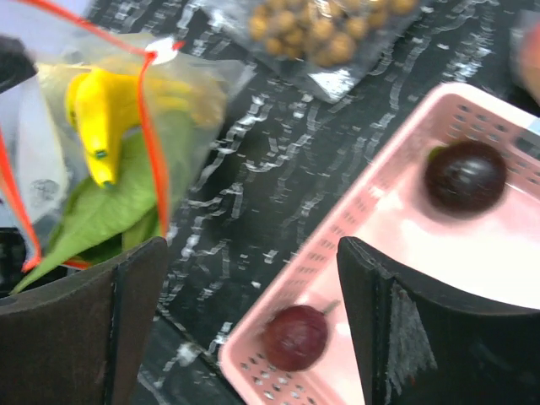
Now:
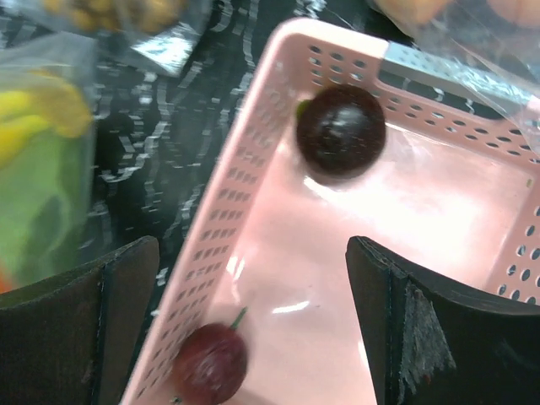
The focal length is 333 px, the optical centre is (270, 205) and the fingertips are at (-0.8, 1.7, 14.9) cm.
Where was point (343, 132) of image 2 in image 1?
[470, 179]
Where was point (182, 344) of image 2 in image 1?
[277, 313]
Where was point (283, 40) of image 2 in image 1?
[440, 97]
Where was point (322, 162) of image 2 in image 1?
[442, 198]
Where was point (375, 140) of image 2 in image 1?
[496, 192]
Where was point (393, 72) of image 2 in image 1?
[532, 141]
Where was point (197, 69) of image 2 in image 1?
[348, 101]
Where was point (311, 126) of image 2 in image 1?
[442, 168]
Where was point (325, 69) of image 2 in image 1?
[465, 126]
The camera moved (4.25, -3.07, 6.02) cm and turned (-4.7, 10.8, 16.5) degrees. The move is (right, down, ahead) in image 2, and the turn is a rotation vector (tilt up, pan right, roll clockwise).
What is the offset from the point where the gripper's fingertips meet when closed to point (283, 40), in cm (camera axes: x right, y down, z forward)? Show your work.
Match in image 1: (440, 97)
Lens distortion: small
Corrected for the turn = (440, 97) rotated by (4.7, -10.8, -16.5) degrees = (333, 40)
Parallax in x = 333 - 283 = 50 px
Pixels from centre = 333 - 270 = 63 px
Depth = (focal length × move right - pixels from centre × move ahead) / parallax = (333 × 4.25 - 63 × 6.02) / 50 = (1415.25 - 379.26) / 50 = 1035.99 / 50 = 20.7 cm
Right of the camera = (x - centre x) × depth / focal length = (283 - 270) × 20.7 / 333 = 0.8 cm
Down from the camera = (y - centre y) × depth / focal length = (40 - 205) × 20.7 / 333 = -10.3 cm
Offset = (right, down, depth) - fingertips = (0.8, -10.3, 20.7) - (-0.8, 1.7, 14.9) = (1.6, -12.0, 5.8) cm
Between the fingers? no
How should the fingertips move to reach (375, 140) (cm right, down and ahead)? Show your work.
Match in image 1: (496, 192)
Lens distortion: small, but the parallax is too slight for a reliable depth
Depth by eye ≈ 21.6 cm
Right of the camera = (x - centre x) × depth / focal length = (375 - 270) × 21.6 / 333 = 6.8 cm
Down from the camera = (y - centre y) × depth / focal length = (140 - 205) × 21.6 / 333 = -4.2 cm
Offset = (right, down, depth) - fingertips = (6.8, -4.2, 21.6) - (-0.8, 1.7, 14.9) = (7.6, -5.9, 6.7) cm
Between the fingers? no
